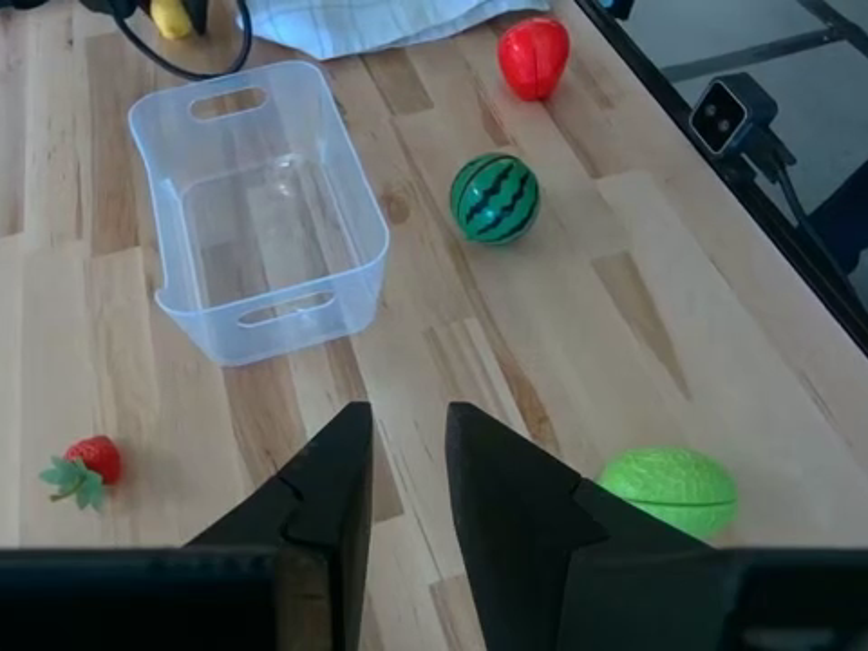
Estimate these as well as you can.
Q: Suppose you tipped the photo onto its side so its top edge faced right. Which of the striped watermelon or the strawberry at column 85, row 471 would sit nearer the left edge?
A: The strawberry.
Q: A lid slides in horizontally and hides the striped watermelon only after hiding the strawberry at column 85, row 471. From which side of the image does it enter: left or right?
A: Left.
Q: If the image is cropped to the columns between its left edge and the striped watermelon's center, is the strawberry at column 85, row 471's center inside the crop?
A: Yes.
